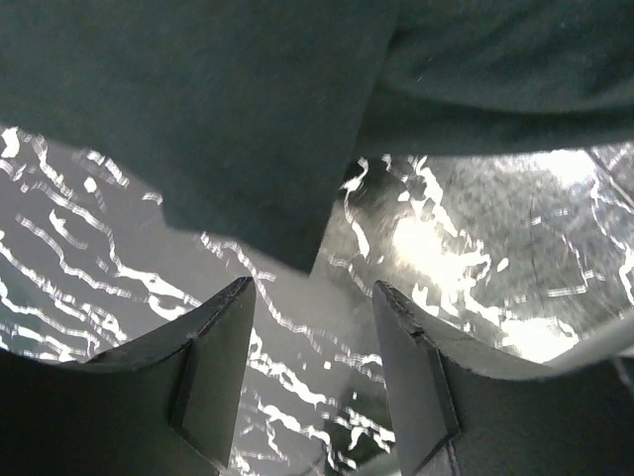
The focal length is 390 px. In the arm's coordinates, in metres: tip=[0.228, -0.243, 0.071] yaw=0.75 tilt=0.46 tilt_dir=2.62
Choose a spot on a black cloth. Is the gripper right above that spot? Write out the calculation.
Black cloth: at (239, 104)
Spot straight below the gripper: (331, 233)
Error right in the picture ~ -0.032 m
Error up in the picture ~ 0.067 m
Picture right, in the arm's axes = (cos(yaw), sin(yaw)) = (cos(0.75), sin(0.75)) = (0.732, 0.682)
Picture up, in the arm's axes = (-sin(yaw), cos(yaw)) = (-0.682, 0.732)
Move = error right * picture right + error up * picture up = -0.032 * (0.732, 0.682) + 0.067 * (-0.682, 0.732) = (-0.069, 0.027) m
New position = tip + move = (0.228, -0.243) + (-0.069, 0.027) = (0.159, -0.216) m
Length of the move = sqrt((-0.069)**2 + 0.027**2) = 0.074 m
Lined up (within 0.02 m)? 0.074 >= 0.02, so no
